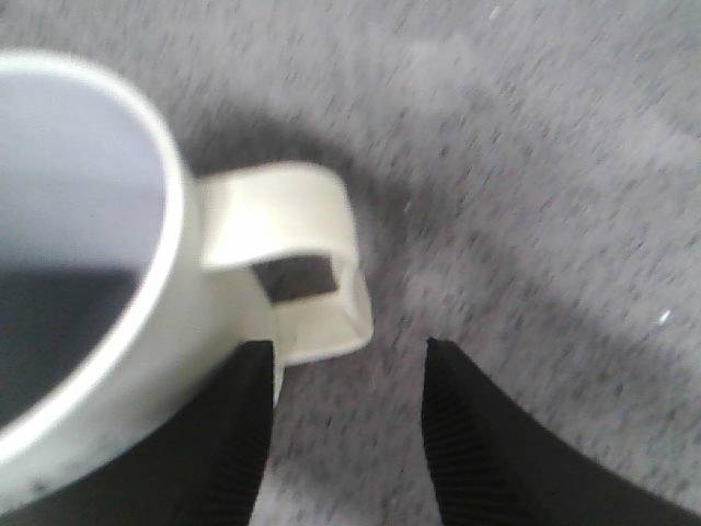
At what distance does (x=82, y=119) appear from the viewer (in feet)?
0.40

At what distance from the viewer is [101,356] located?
0.262 feet

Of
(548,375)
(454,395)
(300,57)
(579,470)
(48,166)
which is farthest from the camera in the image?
(300,57)

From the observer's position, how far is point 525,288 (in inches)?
6.94

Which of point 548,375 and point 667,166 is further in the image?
point 667,166

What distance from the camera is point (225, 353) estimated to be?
11.3 centimetres

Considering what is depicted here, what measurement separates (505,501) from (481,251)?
0.12 m

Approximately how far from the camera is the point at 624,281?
0.571 feet

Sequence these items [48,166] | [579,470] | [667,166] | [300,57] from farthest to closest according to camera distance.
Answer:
[300,57]
[667,166]
[48,166]
[579,470]

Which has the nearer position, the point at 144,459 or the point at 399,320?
the point at 144,459

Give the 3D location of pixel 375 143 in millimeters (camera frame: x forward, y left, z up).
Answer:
(210, -11, 42)

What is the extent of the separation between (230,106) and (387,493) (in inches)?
6.29

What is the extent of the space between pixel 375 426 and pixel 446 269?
0.06m

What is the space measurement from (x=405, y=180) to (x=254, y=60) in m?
0.09

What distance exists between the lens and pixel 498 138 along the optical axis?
203 millimetres

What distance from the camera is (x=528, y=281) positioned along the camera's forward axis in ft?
0.58

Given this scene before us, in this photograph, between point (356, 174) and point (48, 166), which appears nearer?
point (48, 166)

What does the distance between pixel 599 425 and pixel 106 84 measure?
15.4 centimetres

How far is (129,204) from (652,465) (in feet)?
0.52

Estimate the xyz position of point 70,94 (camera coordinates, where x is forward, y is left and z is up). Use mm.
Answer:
(117, 59, 33)

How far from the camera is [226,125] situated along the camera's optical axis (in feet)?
0.73

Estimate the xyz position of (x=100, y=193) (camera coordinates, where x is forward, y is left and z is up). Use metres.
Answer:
(0.140, 0.064, 0.015)

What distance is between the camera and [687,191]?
0.19 m
